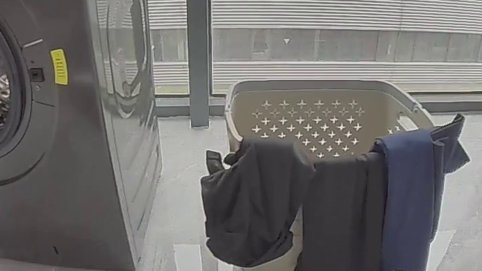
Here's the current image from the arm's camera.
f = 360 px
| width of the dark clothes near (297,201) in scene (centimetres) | 16.3 |
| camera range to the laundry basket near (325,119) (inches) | 31.5 |
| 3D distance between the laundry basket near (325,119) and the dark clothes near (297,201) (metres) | 0.298 |
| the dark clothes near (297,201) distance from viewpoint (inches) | 21.8 |
